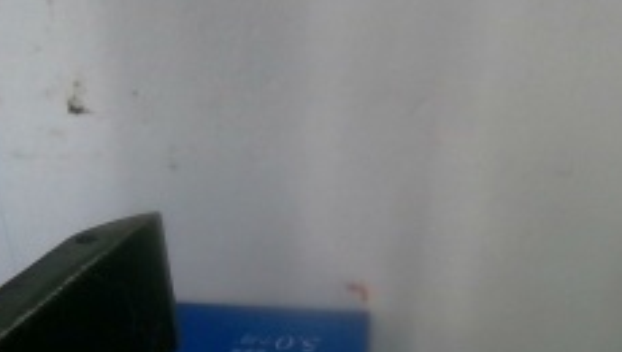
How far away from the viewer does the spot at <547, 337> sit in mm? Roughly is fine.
Maybe 250 mm.
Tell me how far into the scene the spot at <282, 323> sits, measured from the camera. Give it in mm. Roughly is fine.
254 mm or so.
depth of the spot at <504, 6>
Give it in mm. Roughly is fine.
Roughly 214 mm from the viewpoint.
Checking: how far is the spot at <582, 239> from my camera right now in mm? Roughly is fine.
It's roughly 235 mm from the lens.
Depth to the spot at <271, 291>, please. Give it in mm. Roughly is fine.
264 mm.
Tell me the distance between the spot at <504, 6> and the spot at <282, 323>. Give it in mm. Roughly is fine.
Looks like 156 mm.
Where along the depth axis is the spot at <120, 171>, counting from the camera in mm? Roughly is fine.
Its depth is about 258 mm.
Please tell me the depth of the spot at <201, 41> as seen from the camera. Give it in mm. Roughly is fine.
236 mm, roughly.
